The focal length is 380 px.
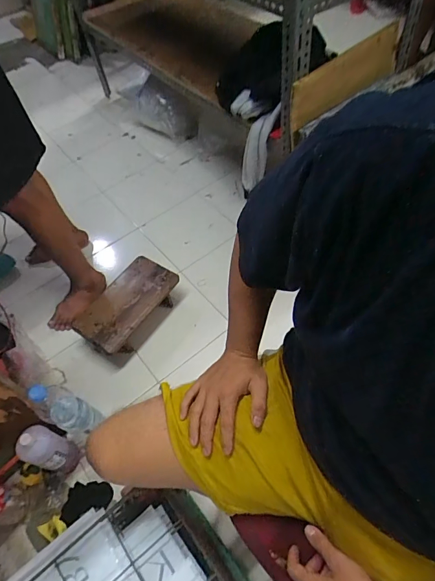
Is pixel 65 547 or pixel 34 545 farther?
pixel 34 545

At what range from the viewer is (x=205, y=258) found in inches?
53.92

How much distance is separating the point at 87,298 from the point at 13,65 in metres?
1.736

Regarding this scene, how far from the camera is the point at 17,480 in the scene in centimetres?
98.6

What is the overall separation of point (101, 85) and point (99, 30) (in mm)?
241

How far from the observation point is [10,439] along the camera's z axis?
0.900m

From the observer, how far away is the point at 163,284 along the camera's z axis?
120.7 centimetres

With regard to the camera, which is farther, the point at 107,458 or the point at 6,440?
the point at 6,440

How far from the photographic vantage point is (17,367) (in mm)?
1138

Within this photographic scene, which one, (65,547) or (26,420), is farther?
(26,420)

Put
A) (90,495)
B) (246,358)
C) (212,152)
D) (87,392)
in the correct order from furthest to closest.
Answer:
(212,152) → (87,392) → (90,495) → (246,358)

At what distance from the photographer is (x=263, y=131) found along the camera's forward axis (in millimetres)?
1150

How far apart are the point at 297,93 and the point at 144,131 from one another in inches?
38.94

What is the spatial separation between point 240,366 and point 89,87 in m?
1.927

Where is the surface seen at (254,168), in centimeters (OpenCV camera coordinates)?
(12.1, -40.5, 126.2)

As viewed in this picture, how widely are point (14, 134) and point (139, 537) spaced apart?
0.999 m

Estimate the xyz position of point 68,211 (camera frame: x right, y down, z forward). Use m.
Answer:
(-0.613, -0.325, 1.569)

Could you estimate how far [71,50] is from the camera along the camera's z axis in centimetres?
190.2

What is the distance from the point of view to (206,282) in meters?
1.302

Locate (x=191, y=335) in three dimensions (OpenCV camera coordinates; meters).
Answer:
(-0.084, 0.143, 1.211)

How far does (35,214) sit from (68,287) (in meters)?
0.280

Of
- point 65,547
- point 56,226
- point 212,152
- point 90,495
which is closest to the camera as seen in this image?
point 65,547

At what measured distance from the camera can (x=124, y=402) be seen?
111.7 cm
